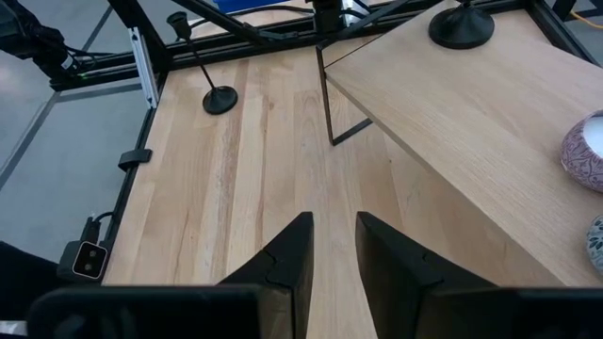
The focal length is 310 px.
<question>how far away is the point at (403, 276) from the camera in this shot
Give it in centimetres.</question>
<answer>6.5 centimetres</answer>
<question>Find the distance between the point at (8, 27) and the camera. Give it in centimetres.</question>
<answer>56.2 centimetres</answer>
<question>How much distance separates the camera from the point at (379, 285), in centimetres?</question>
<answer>8.1 centimetres</answer>
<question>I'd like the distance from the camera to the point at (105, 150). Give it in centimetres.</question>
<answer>180.2 centimetres</answer>
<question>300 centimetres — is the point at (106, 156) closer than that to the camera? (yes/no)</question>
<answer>yes</answer>
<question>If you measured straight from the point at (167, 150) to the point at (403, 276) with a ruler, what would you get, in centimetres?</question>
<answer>54.4 centimetres</answer>
